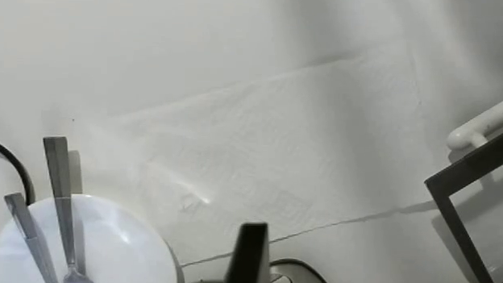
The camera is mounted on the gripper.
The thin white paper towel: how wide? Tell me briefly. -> About 14.9 cm across.
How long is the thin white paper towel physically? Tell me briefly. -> 27.4 cm.
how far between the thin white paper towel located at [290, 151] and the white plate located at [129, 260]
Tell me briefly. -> Somewhere around 18.8 cm.
